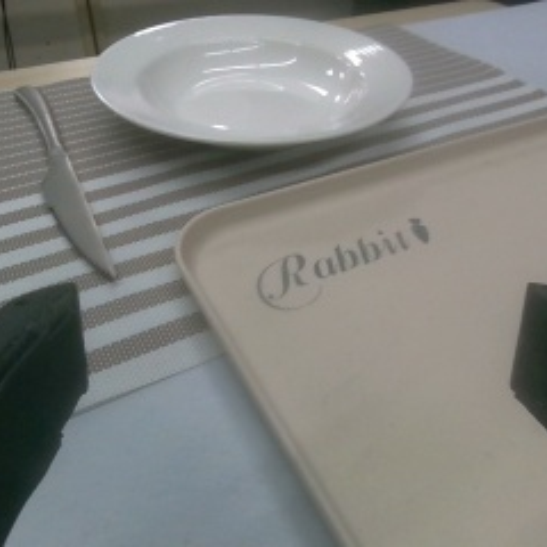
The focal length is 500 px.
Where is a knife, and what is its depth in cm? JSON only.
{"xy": [67, 194], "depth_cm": 26.7}
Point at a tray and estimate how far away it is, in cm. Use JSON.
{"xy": [475, 297], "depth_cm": 22.0}
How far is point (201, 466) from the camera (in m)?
0.16
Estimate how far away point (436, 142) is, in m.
0.32
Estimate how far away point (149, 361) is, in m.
0.19
